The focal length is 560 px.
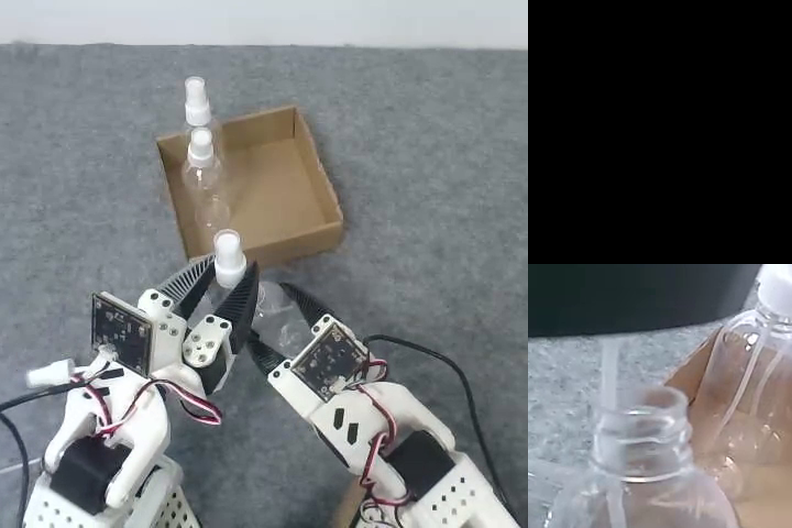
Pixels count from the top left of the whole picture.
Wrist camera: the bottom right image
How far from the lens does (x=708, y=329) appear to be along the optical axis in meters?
0.449

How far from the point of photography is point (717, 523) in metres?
0.115

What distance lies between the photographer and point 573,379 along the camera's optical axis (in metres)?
0.351

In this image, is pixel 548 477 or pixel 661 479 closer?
pixel 661 479

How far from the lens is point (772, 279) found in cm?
23.3

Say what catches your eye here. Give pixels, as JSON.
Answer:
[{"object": "clear bottle", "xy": [642, 521]}]

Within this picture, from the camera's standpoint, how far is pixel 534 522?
0.832ft

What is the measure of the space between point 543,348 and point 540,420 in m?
0.074

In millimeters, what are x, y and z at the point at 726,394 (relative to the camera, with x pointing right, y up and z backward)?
(32, 1, -272)

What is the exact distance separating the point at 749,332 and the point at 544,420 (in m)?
0.127

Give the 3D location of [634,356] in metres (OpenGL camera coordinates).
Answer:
(-0.018, 0.027, -0.393)

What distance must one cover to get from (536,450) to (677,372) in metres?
0.089

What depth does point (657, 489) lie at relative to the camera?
0.110m

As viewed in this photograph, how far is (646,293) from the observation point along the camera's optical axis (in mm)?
67

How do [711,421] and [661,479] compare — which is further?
[711,421]

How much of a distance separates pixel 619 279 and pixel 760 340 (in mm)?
194

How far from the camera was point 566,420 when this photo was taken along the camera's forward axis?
31.8 centimetres

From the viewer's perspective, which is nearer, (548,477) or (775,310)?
(775,310)
